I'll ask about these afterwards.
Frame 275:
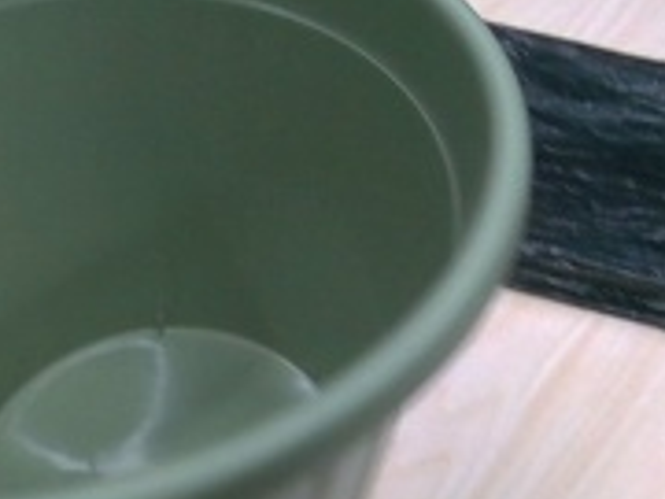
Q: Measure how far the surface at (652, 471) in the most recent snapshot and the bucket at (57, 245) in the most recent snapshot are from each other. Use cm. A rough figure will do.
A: 27 centimeters
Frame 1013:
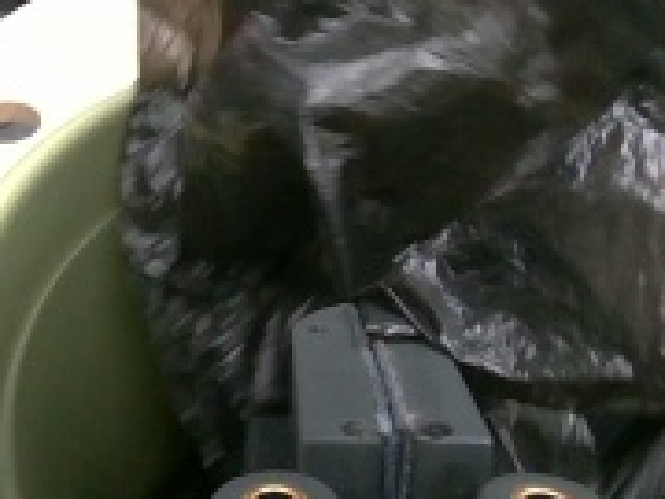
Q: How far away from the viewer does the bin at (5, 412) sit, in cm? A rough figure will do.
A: 18 centimeters
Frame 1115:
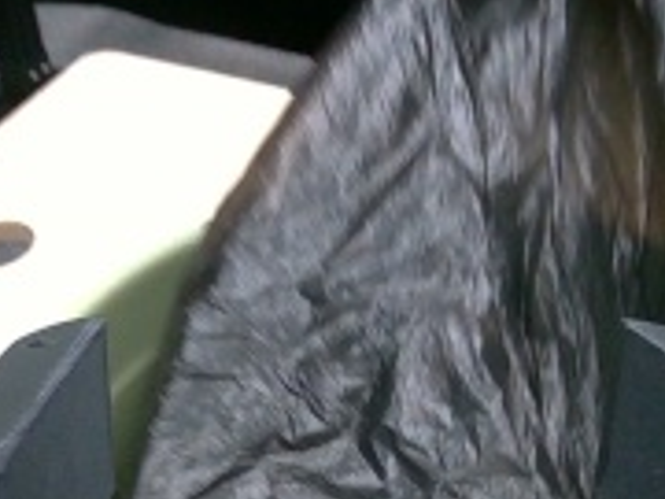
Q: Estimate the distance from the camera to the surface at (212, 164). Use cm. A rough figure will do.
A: 59 centimeters
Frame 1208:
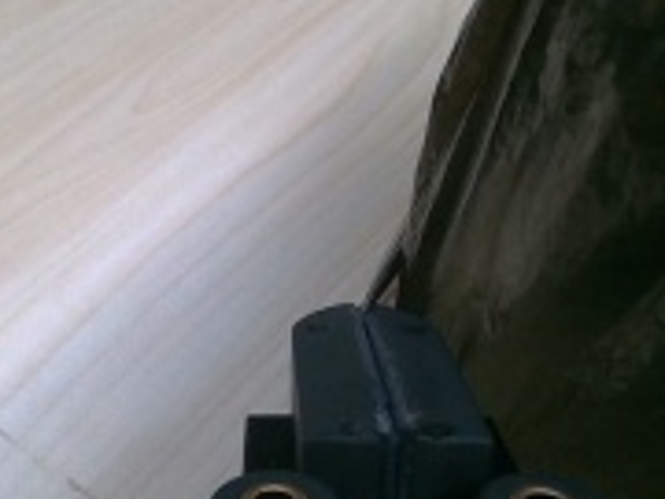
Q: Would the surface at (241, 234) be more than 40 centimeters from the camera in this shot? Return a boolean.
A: false
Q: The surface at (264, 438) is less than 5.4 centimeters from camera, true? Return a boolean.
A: false
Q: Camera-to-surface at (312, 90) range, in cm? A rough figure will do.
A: 33 centimeters
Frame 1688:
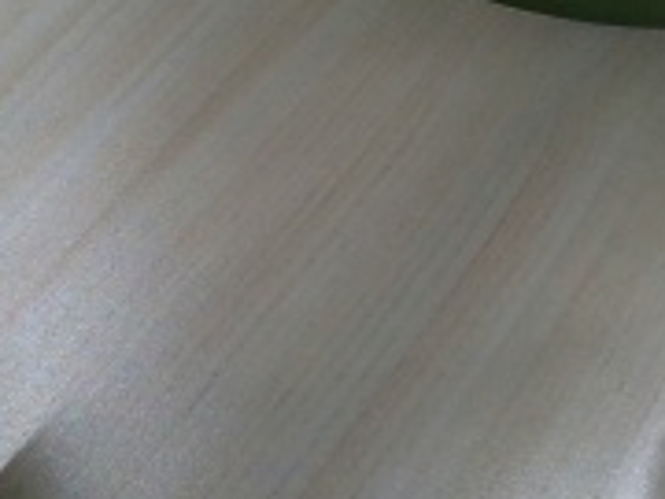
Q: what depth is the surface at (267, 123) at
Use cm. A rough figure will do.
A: 13 centimeters
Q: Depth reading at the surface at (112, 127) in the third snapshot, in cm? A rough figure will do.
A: 62 centimeters
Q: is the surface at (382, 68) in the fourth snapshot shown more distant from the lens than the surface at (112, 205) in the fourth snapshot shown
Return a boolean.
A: true
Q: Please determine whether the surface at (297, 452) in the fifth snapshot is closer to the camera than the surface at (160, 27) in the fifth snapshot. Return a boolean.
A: true
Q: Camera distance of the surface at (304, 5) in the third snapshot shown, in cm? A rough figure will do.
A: 142 centimeters
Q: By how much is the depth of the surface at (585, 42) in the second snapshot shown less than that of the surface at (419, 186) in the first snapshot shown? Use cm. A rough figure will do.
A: 9 centimeters
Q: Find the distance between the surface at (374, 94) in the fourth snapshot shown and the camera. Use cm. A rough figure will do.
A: 34 centimeters
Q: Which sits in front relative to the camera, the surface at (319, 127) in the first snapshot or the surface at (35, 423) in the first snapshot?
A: the surface at (319, 127) in the first snapshot
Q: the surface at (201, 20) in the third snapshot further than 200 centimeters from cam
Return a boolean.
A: false
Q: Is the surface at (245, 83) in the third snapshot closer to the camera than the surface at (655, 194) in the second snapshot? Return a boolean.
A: false
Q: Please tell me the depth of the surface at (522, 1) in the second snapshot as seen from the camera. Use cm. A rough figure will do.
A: 15 centimeters
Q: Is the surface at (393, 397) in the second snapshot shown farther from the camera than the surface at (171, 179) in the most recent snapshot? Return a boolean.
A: false
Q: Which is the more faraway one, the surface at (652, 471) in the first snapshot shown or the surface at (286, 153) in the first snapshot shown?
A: the surface at (652, 471) in the first snapshot shown
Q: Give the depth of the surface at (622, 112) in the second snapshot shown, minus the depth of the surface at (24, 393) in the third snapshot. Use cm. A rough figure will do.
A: 7 centimeters
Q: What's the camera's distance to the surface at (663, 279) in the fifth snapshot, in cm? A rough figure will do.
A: 12 centimeters
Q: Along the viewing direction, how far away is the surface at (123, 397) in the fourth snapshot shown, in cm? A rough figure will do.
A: 23 centimeters
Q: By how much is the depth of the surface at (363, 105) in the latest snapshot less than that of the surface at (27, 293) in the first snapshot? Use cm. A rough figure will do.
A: 19 centimeters
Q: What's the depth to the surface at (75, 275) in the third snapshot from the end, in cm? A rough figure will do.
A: 50 centimeters
